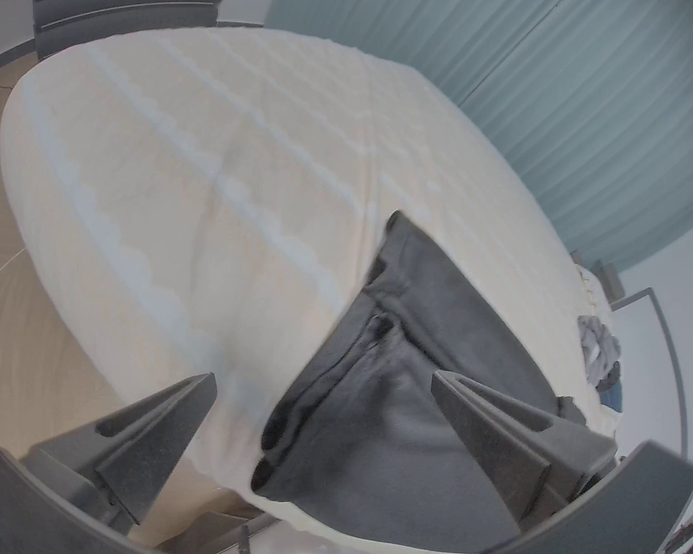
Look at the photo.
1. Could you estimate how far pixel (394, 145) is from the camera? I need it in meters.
0.284 m.
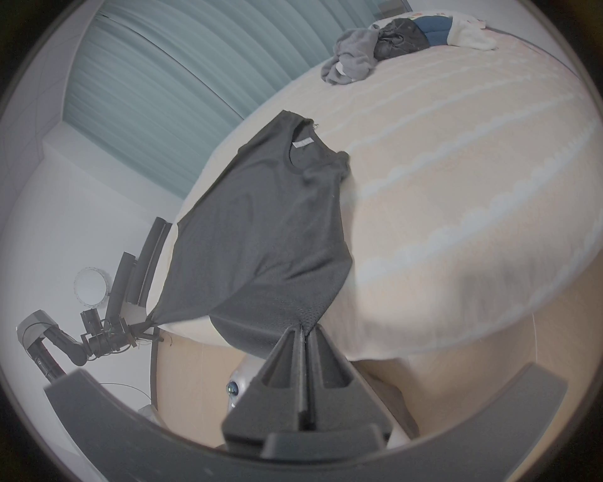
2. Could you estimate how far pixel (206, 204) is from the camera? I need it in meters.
0.460 m.
